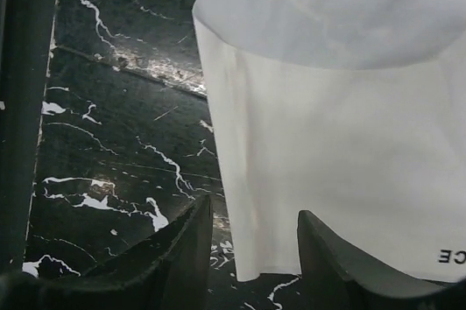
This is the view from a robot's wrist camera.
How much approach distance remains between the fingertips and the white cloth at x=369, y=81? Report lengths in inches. 2.2in
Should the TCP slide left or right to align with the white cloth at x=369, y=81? right
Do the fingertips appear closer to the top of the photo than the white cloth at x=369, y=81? no
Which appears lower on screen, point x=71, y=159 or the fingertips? the fingertips
